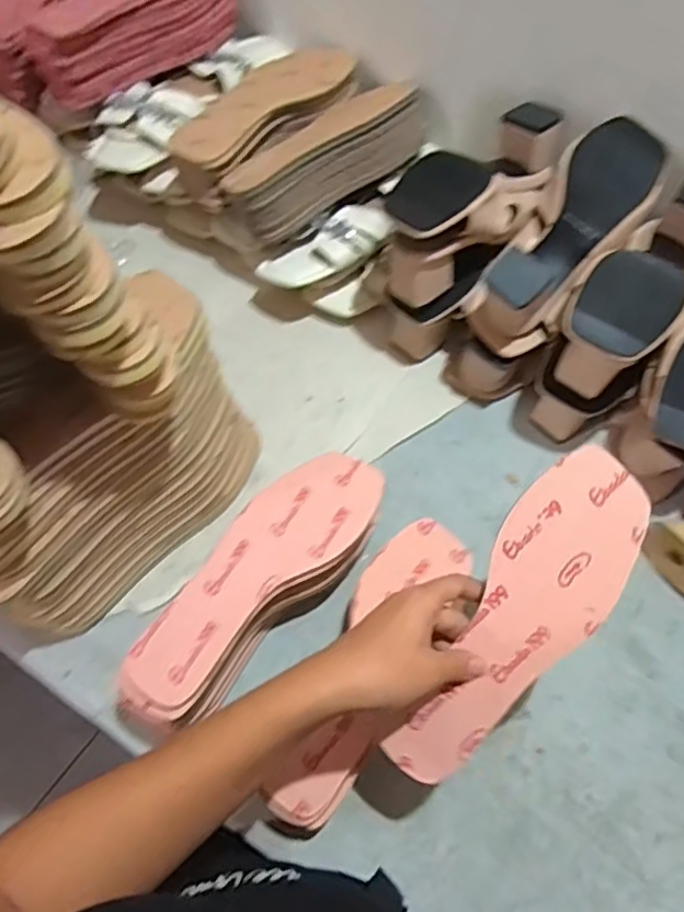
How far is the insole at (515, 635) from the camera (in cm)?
42.7
